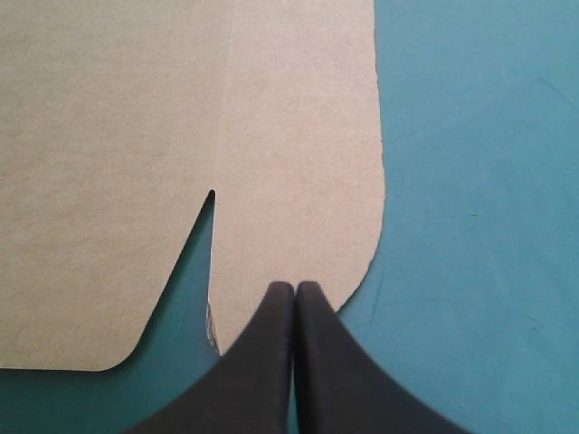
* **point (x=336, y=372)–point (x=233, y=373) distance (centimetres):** 1.7
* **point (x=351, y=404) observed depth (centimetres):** 6.6
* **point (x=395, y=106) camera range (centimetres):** 21.9
